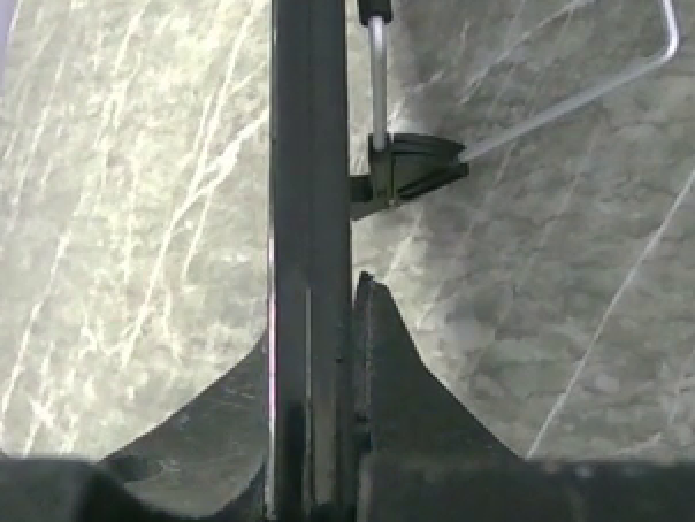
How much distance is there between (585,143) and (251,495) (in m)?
0.288

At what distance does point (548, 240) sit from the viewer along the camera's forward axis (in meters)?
0.344

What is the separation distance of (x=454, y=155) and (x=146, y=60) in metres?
0.297

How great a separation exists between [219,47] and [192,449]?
475mm

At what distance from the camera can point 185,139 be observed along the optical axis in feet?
1.818

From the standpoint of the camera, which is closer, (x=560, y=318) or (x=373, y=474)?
(x=373, y=474)

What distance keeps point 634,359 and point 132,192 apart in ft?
1.253

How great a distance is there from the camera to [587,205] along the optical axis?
331 millimetres

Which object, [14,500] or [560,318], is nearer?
[14,500]

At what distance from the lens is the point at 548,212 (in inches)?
13.56

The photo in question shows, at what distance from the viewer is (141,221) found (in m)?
0.588

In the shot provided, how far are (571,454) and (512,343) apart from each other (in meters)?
0.048

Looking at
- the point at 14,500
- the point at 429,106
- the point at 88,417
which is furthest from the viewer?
the point at 88,417

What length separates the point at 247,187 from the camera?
49.9 centimetres

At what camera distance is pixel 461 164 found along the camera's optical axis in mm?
376

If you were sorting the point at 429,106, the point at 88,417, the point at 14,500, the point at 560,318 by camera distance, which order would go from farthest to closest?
the point at 88,417 → the point at 429,106 → the point at 560,318 → the point at 14,500

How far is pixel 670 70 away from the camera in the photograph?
1.010ft

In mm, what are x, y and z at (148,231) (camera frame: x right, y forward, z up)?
(-126, 579, 20)

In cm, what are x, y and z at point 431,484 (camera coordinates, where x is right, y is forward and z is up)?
(0.3, 3.4, -0.8)

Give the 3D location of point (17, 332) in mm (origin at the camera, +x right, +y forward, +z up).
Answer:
(-260, 729, -55)

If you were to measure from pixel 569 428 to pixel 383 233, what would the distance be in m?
0.128

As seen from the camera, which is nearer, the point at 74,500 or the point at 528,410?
the point at 74,500

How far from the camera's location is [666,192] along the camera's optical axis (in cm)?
30.7
